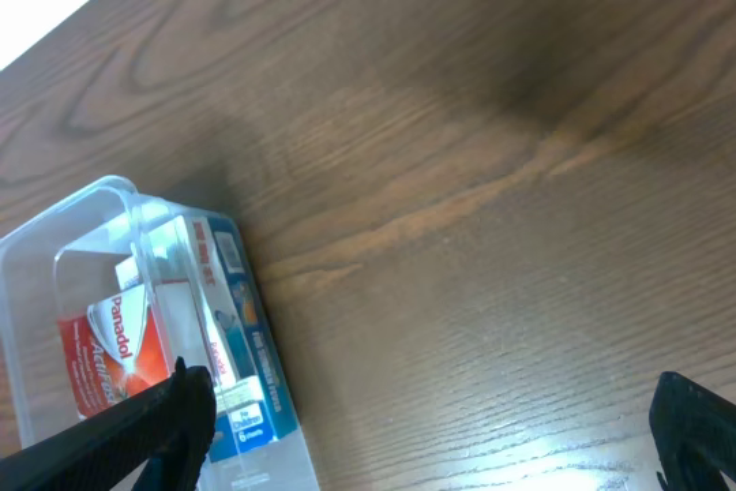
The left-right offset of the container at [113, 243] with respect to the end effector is 24 cm left.
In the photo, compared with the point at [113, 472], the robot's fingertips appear higher.
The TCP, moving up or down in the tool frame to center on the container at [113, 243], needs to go 6 cm down.
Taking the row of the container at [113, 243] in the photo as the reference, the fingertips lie below it.
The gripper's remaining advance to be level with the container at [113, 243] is 22 cm.
